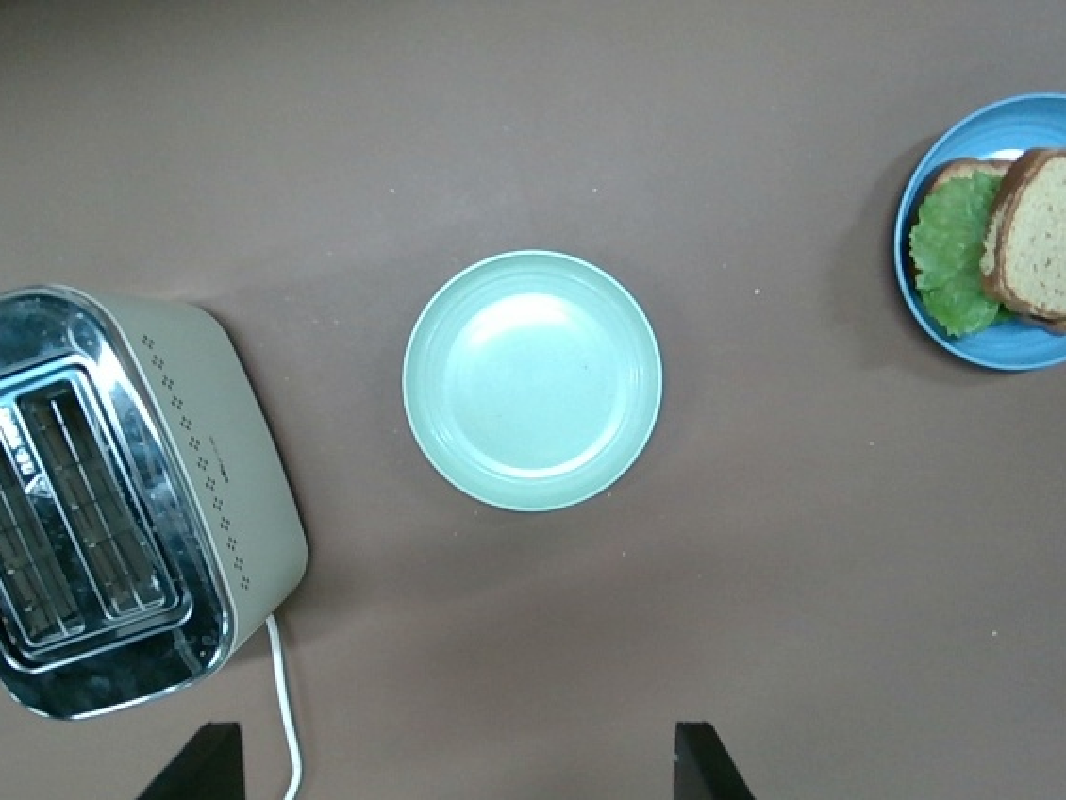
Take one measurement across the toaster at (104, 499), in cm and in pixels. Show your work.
Real size ≈ 24.4 cm
Endpoints: (16, 291), (183, 685)
Size in pixels = √((183 - 16)² + (685 - 291)²) = 428 px
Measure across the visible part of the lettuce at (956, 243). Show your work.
Real size ≈ 11.2 cm
Endpoints: (953, 179), (962, 334)
Size in pixels = √((962 - 953)² + (334 - 179)²) = 155 px
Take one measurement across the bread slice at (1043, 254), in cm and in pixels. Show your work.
Real size ≈ 11.4 cm
Endpoints: (1043, 150), (1043, 317)
Size in pixels = 317 - 150 = 167 px
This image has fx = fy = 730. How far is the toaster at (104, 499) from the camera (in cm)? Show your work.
Depth = focal length · real size / size in pixels = 730 · 24.4 / 428 = 41.6 cm
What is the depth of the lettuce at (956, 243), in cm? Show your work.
Depth = focal length · real size / size in pixels = 730 · 11.2 / 155 = 52.7 cm
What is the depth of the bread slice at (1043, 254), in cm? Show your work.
Depth = focal length · real size / size in pixels = 730 · 11.4 / 167 = 49.8 cm
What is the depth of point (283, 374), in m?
0.588
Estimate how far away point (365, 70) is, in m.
0.553
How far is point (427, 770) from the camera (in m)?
0.638
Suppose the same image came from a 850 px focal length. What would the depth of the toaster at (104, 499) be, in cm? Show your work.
Depth = focal length · real size / size in pixels = 850 · 24.4 / 428 = 48.5 cm
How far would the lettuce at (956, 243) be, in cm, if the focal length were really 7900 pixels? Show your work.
Depth = focal length · real size / size in pixels = 7900 · 11.2 / 155 = 570.8 cm
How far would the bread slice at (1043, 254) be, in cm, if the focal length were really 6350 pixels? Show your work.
Depth = focal length · real size / size in pixels = 6350 · 11.4 / 167 = 433.5 cm
